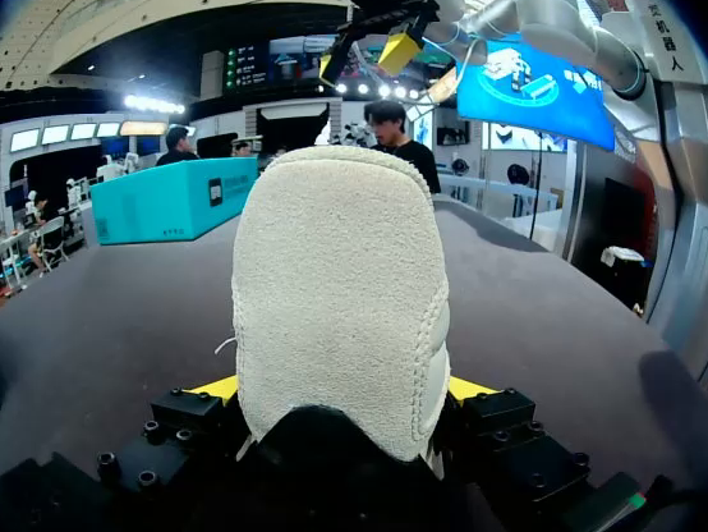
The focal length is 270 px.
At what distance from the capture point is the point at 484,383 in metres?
0.144

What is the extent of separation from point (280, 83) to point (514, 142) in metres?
4.536

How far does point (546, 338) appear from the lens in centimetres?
18.0

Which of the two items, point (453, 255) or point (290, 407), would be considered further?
point (453, 255)

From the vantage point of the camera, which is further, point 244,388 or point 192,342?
point 192,342

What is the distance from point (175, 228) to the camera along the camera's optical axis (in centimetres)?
40.0

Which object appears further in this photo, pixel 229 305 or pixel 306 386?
pixel 229 305

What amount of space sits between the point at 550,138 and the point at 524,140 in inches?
24.80

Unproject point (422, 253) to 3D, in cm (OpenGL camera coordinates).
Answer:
(1.6, 0.3, -6.1)

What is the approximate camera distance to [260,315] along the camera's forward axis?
0.206 feet

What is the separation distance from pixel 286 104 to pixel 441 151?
332.6 centimetres

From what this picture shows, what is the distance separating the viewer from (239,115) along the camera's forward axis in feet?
15.479

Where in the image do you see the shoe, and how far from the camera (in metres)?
(341, 293), 0.060 metres

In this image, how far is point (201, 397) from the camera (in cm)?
7.1

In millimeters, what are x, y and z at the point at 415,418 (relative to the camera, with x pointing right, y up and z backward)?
(16, -38, -59)

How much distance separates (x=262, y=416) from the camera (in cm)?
6.2

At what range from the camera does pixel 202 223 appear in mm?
437

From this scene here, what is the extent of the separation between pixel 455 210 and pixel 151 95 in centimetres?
667.9
